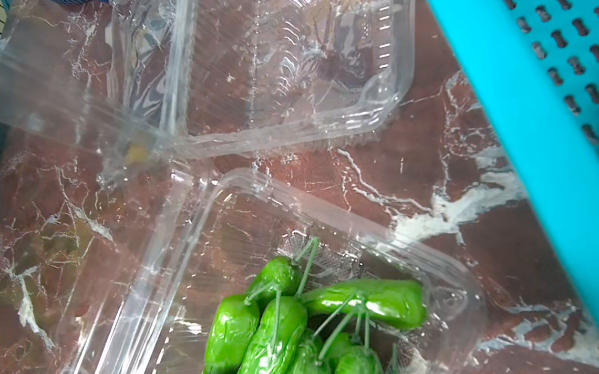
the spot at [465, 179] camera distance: 178 mm.
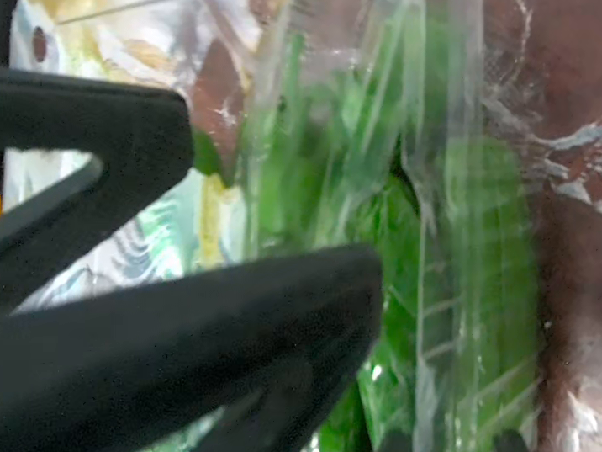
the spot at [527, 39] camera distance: 119 mm.
